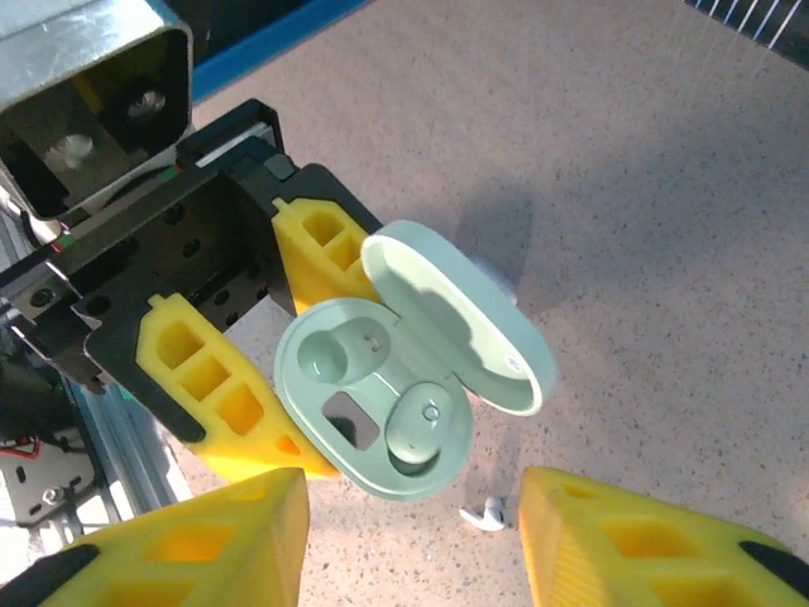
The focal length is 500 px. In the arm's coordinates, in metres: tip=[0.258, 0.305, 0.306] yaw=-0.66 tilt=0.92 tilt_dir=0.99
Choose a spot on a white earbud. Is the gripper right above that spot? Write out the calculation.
White earbud: at (487, 515)
Going straight down, the gripper lands at: (427, 507)
Gap right in the image ~ 0.024 m
Gap up in the image ~ 0.013 m
Image right, in the arm's axes = (cos(yaw), sin(yaw)) = (cos(-0.66), sin(-0.66)) = (0.790, -0.613)
Image up, in the arm's axes = (-sin(yaw), cos(yaw)) = (0.613, 0.790)
Move = gap right * image right + gap up * image up = 0.024 * (0.790, -0.613) + 0.013 * (0.613, 0.790) = (0.027, -0.004) m
Goal = tip + move = (0.258, 0.305) + (0.027, -0.004) = (0.285, 0.301) m
Length of the move = sqrt(0.027**2 + (-0.004)**2) = 0.027 m
Lined up (within 0.02 m)? 0.027 >= 0.02, so no
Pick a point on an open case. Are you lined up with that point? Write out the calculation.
Open case: at (379, 405)
Going straight down, the gripper lands at: (427, 507)
Gap right in the image ~ -0.012 m
Gap up in the image ~ 0.025 m
Image right, in the arm's axes = (cos(yaw), sin(yaw)) = (cos(-0.66), sin(-0.66)) = (0.790, -0.613)
Image up, in the arm's axes = (-sin(yaw), cos(yaw)) = (0.613, 0.790)
Move = gap right * image right + gap up * image up = -0.012 * (0.790, -0.613) + 0.025 * (0.613, 0.790) = (0.006, 0.027) m
Goal = tip + move = (0.258, 0.305) + (0.006, 0.027) = (0.264, 0.332) m
Length of the move = sqrt(0.006**2 + 0.027**2) = 0.028 m
Lined up (within 0.02 m)? 0.028 >= 0.02, so no
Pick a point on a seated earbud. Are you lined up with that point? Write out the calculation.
Seated earbud: at (424, 424)
Going straight down, the gripper lands at: (427, 507)
Gap right in the image ~ 0.000 m
Gap up in the image ~ 0.020 m
Image right, in the arm's axes = (cos(yaw), sin(yaw)) = (cos(-0.66), sin(-0.66)) = (0.790, -0.613)
Image up, in the arm's axes = (-sin(yaw), cos(yaw)) = (0.613, 0.790)
Move = gap right * image right + gap up * image up = 0.000 * (0.790, -0.613) + 0.020 * (0.613, 0.790) = (0.012, 0.016) m
Goal = tip + move = (0.258, 0.305) + (0.012, 0.016) = (0.270, 0.321) m
Length of the move = sqrt(0.012**2 + 0.016**2) = 0.02000 m
Lined up (within 0.02 m)? 0.02000 >= 0.02, so no
